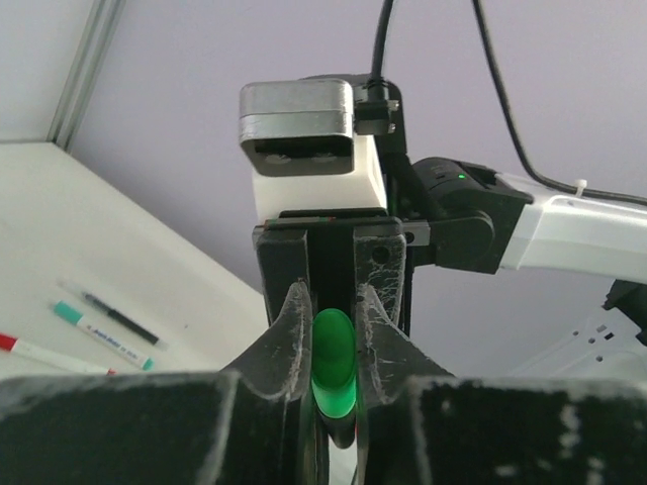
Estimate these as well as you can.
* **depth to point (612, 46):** 57.4 cm
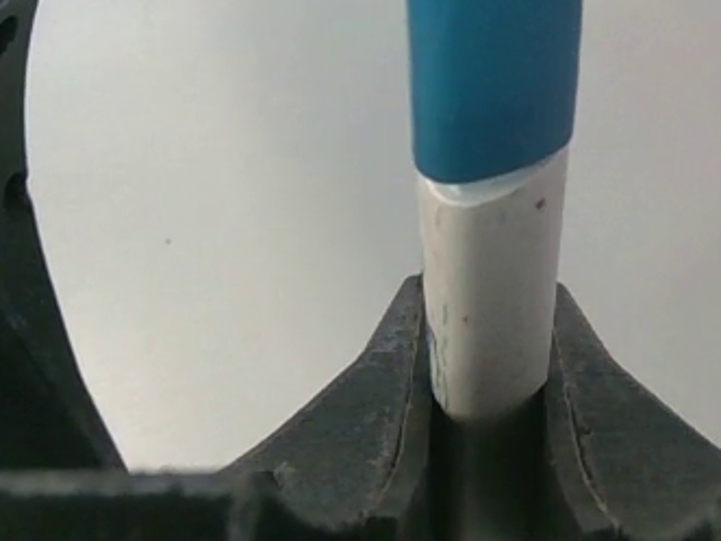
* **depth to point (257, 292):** 43.3 cm
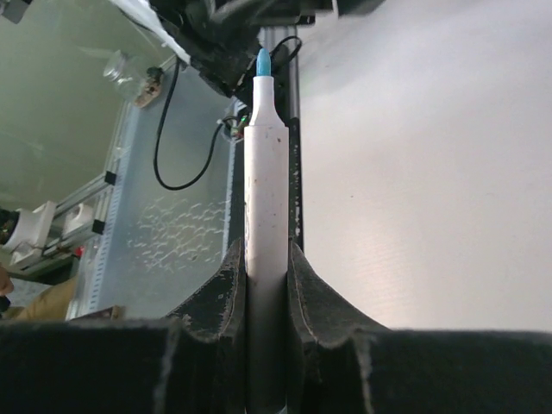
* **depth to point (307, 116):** 51.6 cm
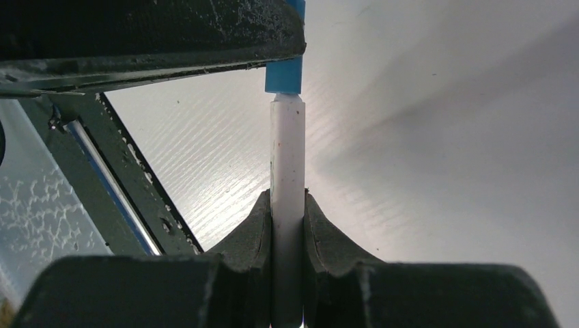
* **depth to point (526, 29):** 11.2 cm
